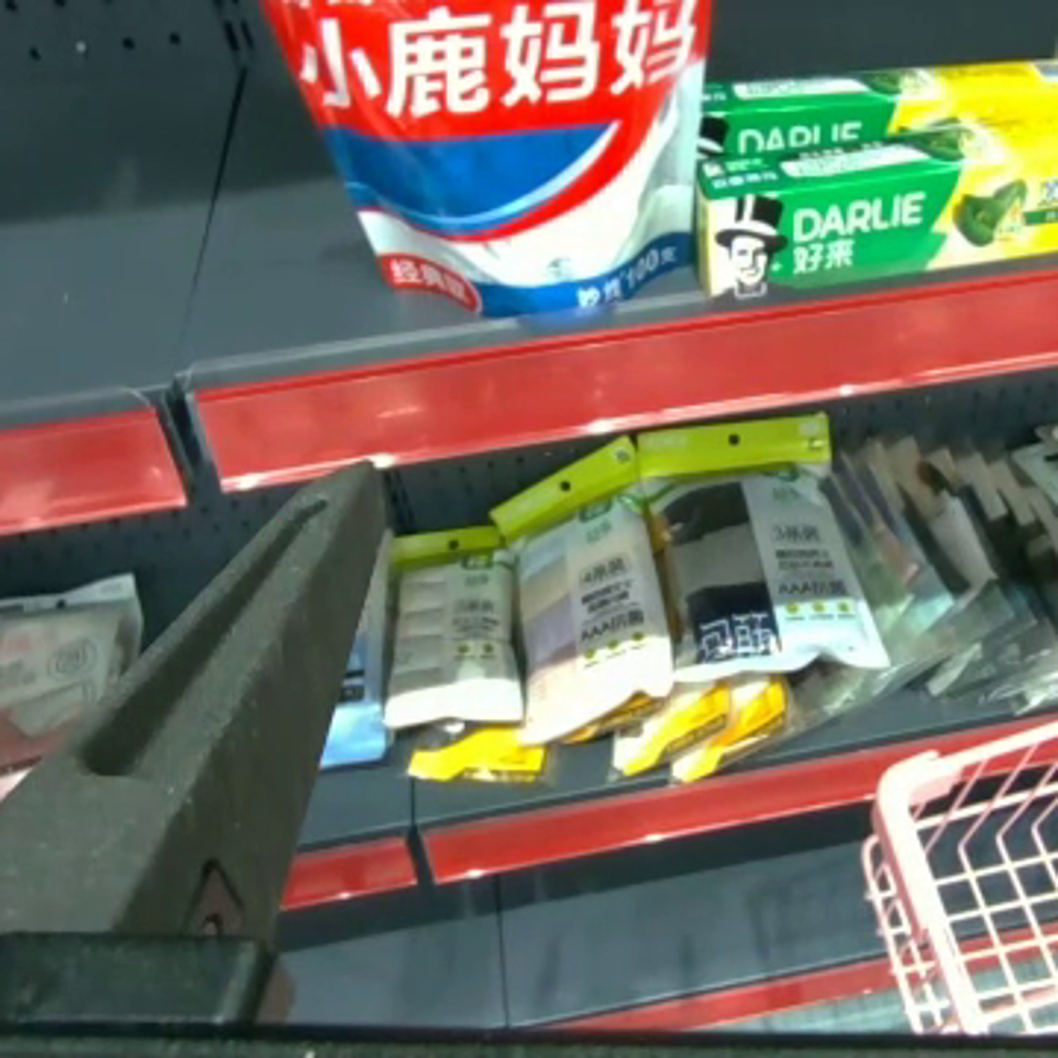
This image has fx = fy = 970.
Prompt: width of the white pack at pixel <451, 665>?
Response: ~3 inches

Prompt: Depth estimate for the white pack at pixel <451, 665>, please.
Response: ~27 inches

